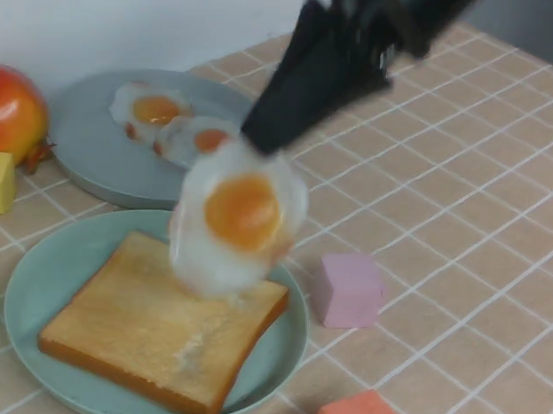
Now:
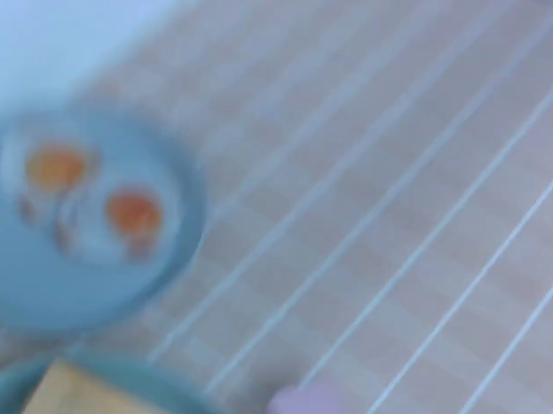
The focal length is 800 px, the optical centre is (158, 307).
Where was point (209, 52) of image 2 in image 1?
hidden
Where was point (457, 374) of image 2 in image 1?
[472, 288]
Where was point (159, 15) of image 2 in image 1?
[251, 27]
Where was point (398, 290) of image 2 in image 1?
[428, 230]
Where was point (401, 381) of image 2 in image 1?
[425, 286]
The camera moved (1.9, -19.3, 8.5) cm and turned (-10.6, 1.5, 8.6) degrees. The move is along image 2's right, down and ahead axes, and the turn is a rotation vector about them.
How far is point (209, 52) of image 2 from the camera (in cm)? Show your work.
In image 1: hidden, so can't triangulate
Estimated depth ≈ 67.4 cm
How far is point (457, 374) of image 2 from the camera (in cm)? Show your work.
In image 1: (472, 288)
Lens distortion: small
Without the rotation = (472, 288) rotated by (10.6, -1.5, -8.6) degrees = (439, 92)
Shift in y = 92 - 374 = -282 px
Pixels from centre = 92 - 307 = -215 px
Depth = (focal length × move down - pixels from centre × move ahead) / shift = (800 × (-19.3) - (-215) × 8.5) / (-282) = (-15440 - (-1827.5)) / (-282) = -13612.5 / (-282) = 48.3 cm
